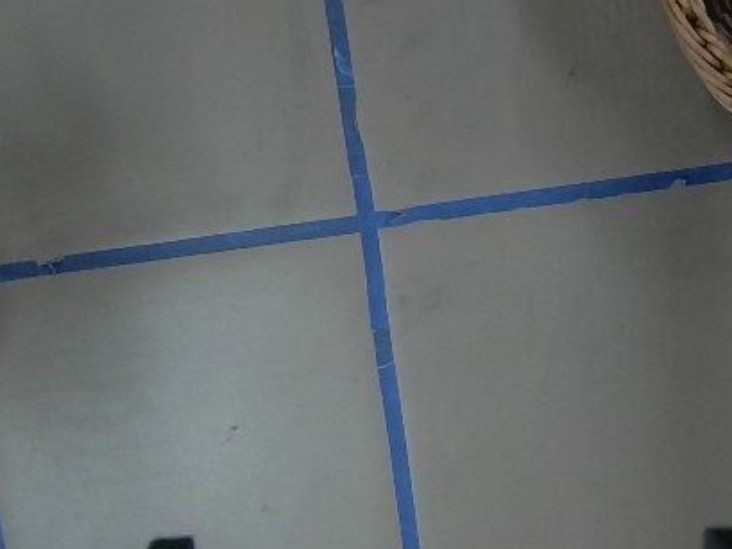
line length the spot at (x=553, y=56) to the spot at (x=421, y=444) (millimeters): 232
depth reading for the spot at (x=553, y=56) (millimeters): 449
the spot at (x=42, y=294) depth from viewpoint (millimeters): 477
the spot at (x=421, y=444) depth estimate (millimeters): 487
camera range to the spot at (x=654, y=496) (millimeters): 489
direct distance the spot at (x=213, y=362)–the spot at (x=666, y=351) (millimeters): 259
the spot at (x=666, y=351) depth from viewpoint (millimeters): 475
